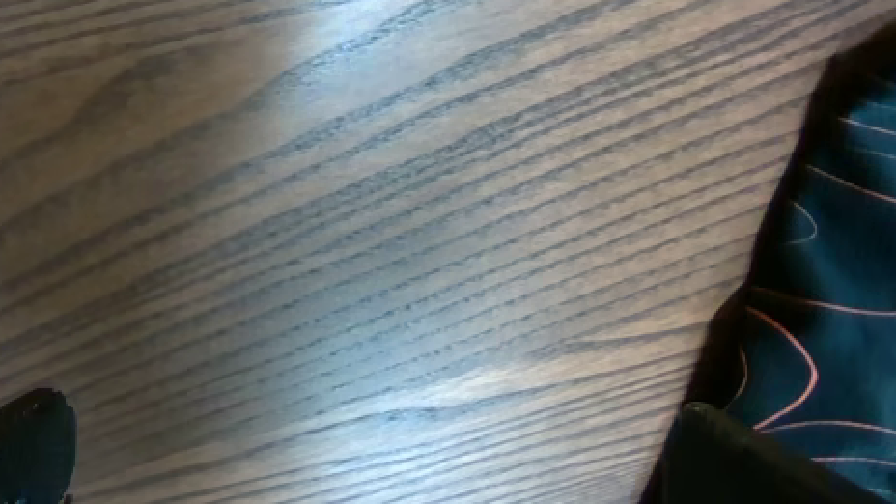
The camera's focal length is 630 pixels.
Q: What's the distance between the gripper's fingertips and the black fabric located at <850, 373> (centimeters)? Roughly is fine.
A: approx. 22cm
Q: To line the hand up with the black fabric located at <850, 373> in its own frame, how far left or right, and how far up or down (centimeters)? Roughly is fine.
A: 18cm right, 8cm down
